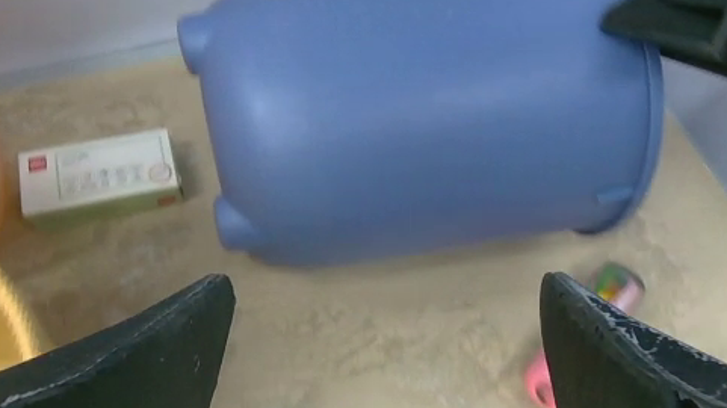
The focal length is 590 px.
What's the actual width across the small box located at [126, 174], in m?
I'd put it at 0.060 metres.
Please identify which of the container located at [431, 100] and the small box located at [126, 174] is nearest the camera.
the container
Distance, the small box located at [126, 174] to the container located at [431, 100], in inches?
The distance is about 10.7 inches.
